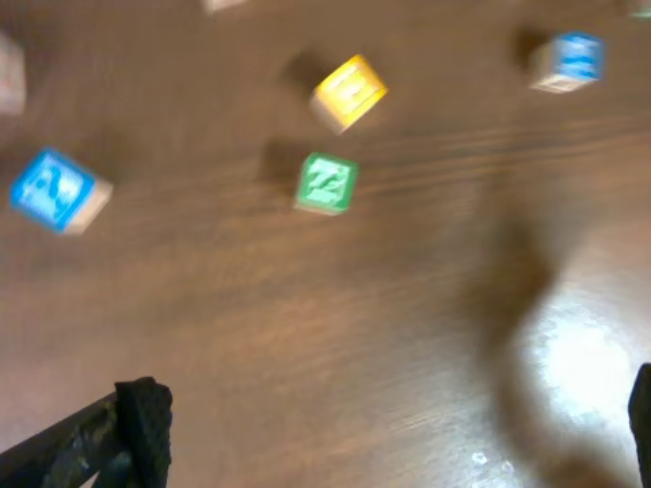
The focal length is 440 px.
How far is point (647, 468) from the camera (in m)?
0.081
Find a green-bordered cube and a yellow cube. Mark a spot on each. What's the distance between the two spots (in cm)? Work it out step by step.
Green-bordered cube: at (327, 178), depth ≈ 29.4 cm
Yellow cube: at (351, 88), depth ≈ 29.5 cm
Gap in the image plane ≈ 6.3 cm
Depth gap = 29.5 - 29.4 = 0.1 cm
Straight-line distance = sqrt(gap in the image plane^2 + depth gap^2) = sqrt(6.3^2 + 0.1^2) = 6.3 cm
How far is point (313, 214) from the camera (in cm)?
31.6
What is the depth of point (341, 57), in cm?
32.5
